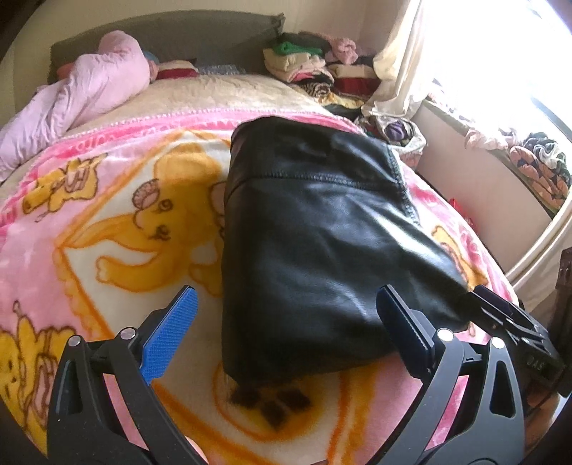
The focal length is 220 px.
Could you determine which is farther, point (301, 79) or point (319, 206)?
point (301, 79)

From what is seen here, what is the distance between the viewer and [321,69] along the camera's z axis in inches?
50.32

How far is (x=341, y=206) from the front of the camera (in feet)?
0.592

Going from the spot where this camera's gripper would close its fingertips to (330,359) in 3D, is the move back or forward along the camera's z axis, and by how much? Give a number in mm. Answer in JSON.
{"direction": "back", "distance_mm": 22}

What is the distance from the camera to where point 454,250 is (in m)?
0.315

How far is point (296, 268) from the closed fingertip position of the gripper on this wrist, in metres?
0.013

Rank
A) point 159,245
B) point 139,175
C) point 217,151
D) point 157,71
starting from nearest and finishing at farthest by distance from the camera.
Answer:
point 159,245 < point 139,175 < point 217,151 < point 157,71

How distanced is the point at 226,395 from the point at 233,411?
0.015m

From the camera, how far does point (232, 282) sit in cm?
13.8

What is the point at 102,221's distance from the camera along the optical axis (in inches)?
8.81

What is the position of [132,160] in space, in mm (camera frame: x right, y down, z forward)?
(-288, -128, 328)

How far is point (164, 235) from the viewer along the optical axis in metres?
0.234

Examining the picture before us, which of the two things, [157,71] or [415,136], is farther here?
[415,136]

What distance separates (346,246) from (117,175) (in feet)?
1.244

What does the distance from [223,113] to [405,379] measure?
0.694 meters

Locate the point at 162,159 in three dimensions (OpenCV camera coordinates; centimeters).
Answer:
(-22.5, -12.4, 34.3)

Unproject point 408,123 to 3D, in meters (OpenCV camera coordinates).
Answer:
(0.925, -0.783, 1.340)

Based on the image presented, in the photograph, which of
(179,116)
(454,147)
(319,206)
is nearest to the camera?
(319,206)

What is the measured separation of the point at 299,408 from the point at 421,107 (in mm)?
2047

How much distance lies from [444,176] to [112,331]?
190.6 cm

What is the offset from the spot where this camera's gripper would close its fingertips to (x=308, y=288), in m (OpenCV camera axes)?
(0.014, 0.002, -0.002)

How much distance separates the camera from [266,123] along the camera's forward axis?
26.4 cm

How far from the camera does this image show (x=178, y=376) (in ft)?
0.437

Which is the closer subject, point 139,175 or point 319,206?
point 319,206

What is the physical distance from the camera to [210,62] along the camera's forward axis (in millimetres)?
1340

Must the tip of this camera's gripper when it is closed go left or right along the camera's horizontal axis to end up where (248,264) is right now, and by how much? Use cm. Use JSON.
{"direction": "left", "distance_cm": 2.4}

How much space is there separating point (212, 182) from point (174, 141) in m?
0.176
